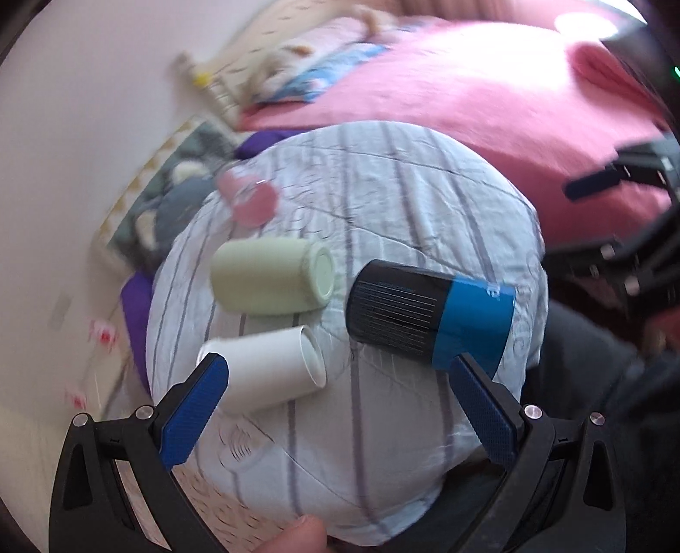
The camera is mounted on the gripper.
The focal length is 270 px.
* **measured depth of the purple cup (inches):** not found
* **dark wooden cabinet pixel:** can't see any dark wooden cabinet
* **pink cup in frame:** yes
* **pale green cup (x, y):** (273, 281)
* **3D dist pixel (131, 402) to pixel (112, 233) (inches):** 26.3
* **the white paper cup distance to camera (inches):** 7.3
